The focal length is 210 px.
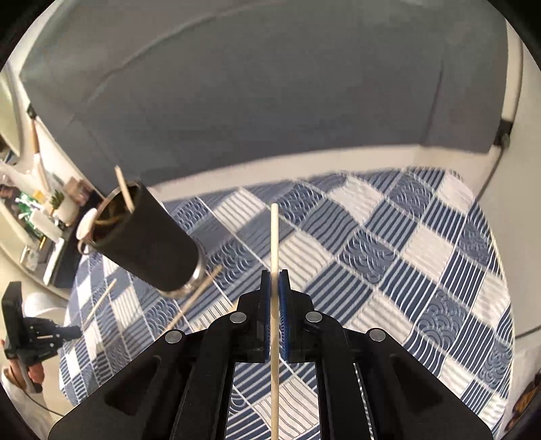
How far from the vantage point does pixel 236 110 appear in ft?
1.070

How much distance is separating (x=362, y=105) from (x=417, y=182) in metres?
0.165

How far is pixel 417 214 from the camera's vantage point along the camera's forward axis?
27.6cm

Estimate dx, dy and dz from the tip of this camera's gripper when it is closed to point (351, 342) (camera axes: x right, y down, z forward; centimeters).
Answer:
(3.1, 1.0, -6.1)

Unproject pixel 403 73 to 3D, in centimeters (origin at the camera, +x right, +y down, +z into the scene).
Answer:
(22.5, -25.5, 22.4)

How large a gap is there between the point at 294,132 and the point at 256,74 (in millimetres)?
132

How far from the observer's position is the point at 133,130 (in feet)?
1.135

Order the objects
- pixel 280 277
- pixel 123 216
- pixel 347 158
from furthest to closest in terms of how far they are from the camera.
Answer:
pixel 347 158, pixel 123 216, pixel 280 277

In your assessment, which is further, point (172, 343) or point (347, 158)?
point (347, 158)

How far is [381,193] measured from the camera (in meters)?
0.308

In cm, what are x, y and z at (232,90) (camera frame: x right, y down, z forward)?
(-6.2, -22.5, 29.2)

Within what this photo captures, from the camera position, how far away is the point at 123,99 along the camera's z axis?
0.279 meters

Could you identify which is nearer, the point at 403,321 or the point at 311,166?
the point at 403,321

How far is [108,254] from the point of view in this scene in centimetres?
19.1

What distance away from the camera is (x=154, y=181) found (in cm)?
48.2

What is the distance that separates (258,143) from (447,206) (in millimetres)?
377

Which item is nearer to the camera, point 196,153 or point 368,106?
point 368,106

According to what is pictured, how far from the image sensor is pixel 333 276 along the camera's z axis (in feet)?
0.863

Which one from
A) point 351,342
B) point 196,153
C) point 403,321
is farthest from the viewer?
point 196,153

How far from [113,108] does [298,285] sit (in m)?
0.490

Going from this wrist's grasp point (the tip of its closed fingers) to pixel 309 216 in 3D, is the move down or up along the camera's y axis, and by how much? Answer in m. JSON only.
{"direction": "up", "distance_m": 0.050}

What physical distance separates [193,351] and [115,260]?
0.710 feet

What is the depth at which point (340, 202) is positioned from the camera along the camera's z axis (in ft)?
1.049

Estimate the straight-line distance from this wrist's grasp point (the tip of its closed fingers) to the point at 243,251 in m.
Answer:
0.196

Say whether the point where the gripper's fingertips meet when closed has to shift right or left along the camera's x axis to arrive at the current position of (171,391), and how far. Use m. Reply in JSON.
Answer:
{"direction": "left", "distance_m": 0.031}

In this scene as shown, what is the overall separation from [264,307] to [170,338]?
42mm

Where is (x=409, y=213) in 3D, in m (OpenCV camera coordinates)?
(0.226, -0.020, 0.282)
